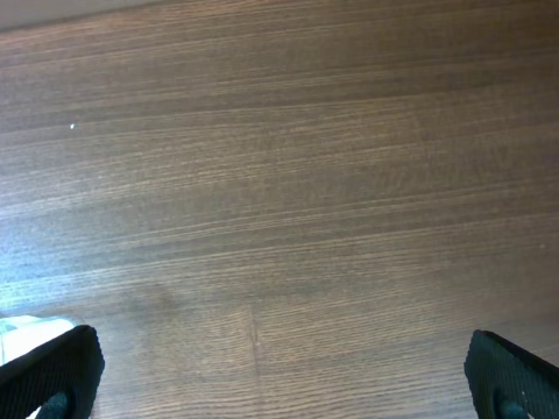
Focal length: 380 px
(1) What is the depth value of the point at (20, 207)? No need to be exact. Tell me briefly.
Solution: Close to 13 inches.
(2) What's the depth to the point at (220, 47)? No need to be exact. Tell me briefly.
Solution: Somewhere near 14 inches.
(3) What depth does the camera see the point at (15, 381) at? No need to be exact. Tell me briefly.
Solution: It's 3 inches away.
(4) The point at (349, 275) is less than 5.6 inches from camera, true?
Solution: no
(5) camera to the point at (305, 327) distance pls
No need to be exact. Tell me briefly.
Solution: It's roughly 12 inches from the lens.
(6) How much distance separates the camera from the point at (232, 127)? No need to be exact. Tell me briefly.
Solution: I'd say 13 inches.
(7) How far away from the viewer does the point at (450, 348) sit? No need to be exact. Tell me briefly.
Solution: It's about 12 inches away.
